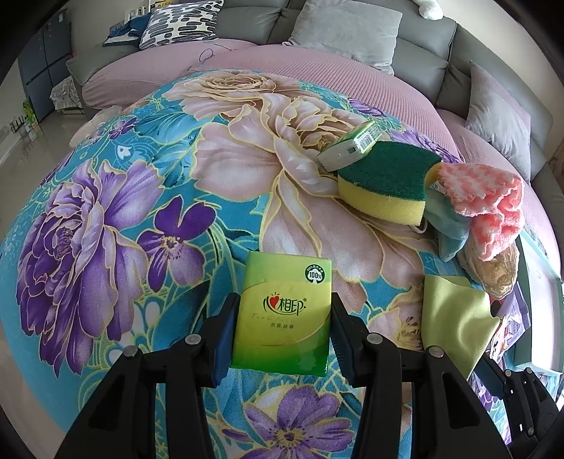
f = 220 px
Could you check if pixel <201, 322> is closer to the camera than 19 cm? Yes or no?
yes
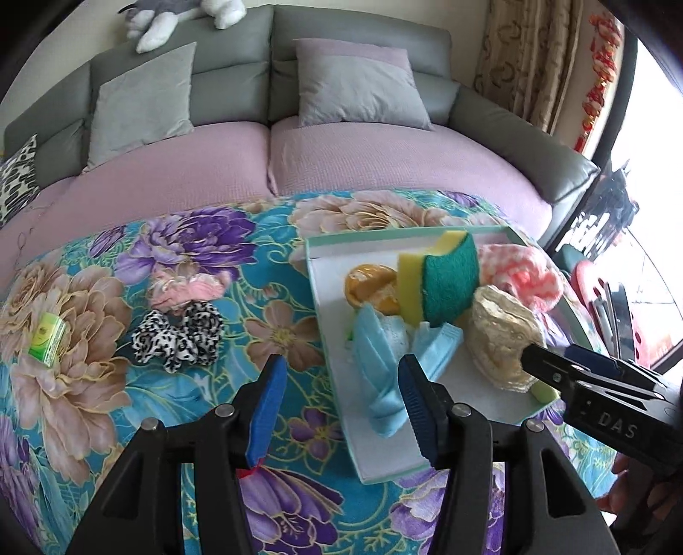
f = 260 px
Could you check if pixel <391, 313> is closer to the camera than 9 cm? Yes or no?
no
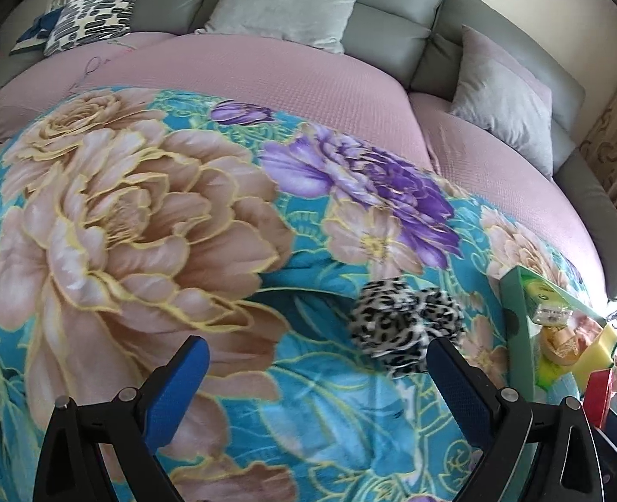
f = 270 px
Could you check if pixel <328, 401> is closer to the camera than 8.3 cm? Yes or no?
no
